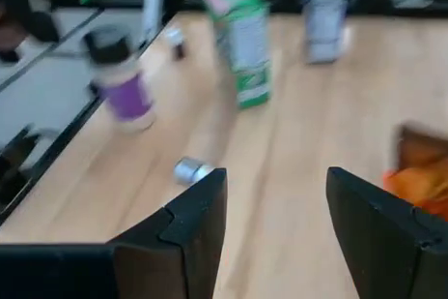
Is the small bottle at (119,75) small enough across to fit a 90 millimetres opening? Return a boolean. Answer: true
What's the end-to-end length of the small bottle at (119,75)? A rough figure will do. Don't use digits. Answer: one hundred fourteen millimetres
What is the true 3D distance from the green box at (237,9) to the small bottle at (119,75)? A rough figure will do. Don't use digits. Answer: one hundred thirty-four millimetres
